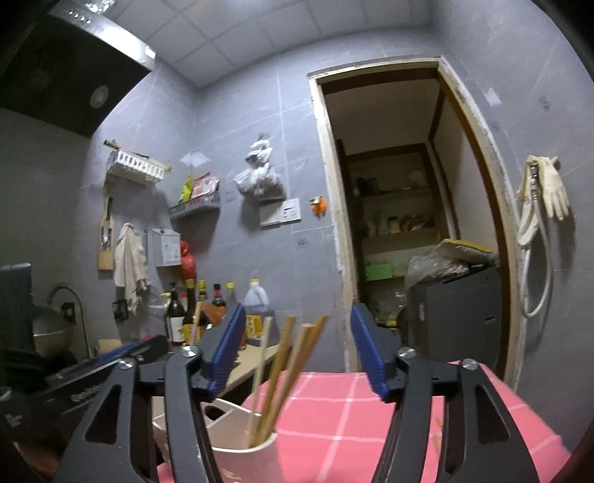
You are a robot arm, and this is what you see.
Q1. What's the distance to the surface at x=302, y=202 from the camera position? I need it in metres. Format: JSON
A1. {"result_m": 0.87}

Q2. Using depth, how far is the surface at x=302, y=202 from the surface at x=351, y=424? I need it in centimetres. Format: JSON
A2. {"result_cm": 76}

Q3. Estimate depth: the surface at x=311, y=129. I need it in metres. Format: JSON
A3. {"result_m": 0.89}

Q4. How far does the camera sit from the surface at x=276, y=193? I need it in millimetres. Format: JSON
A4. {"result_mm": 879}

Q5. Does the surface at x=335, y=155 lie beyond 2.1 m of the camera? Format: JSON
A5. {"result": false}

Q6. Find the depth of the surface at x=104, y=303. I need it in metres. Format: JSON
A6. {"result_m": 0.60}

